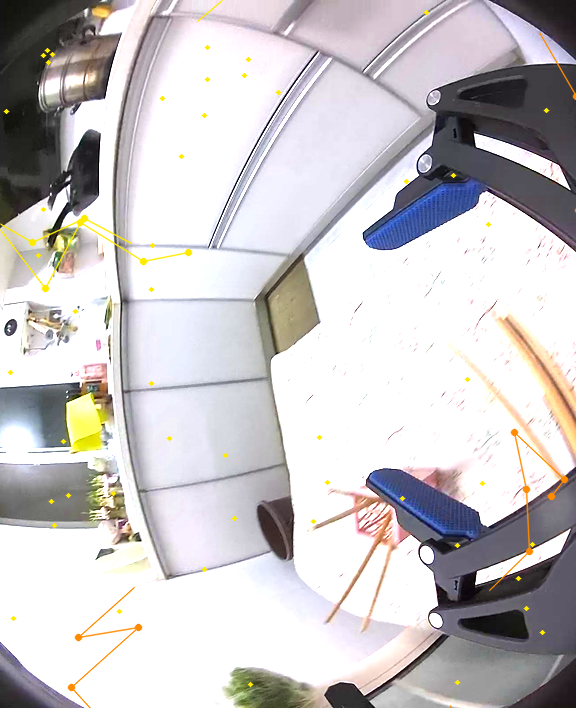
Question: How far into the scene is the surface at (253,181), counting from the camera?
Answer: about 62.0 centimeters

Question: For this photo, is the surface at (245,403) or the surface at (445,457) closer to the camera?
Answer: the surface at (445,457)

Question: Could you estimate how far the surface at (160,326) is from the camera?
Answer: about 106.9 centimeters

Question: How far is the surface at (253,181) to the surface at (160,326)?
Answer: about 73.1 centimeters

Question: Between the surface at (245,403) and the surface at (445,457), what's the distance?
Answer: about 96.1 centimeters

